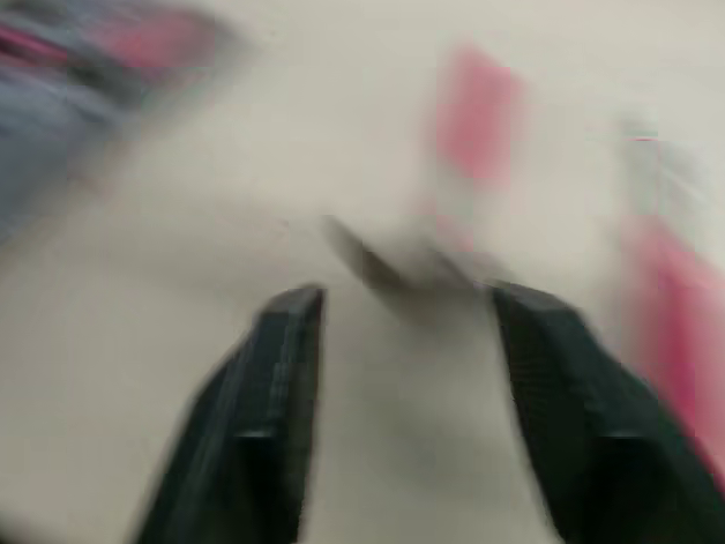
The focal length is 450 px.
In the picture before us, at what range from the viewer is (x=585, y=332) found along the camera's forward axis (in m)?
0.072

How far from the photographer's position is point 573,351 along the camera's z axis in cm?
6.8

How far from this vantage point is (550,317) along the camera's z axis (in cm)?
7.5

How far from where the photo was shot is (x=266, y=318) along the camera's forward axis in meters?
0.075

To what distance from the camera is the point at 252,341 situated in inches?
2.79
